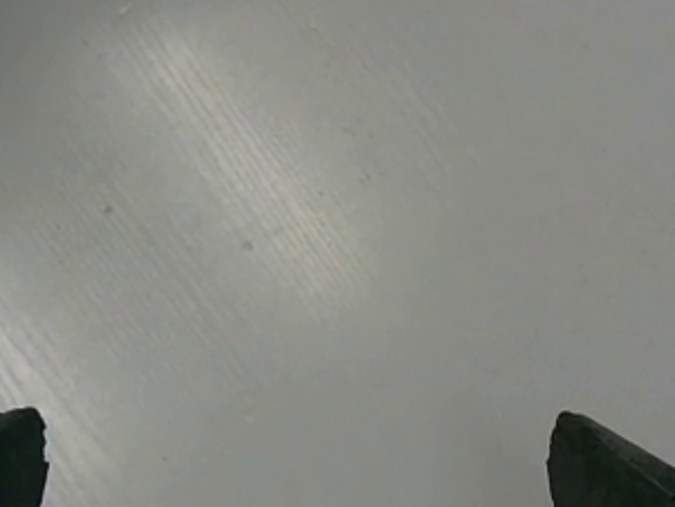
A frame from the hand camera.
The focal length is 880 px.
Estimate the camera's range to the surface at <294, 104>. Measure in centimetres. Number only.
39.2
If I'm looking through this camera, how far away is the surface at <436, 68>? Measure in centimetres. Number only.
39.4
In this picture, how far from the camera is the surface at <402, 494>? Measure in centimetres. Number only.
35.6
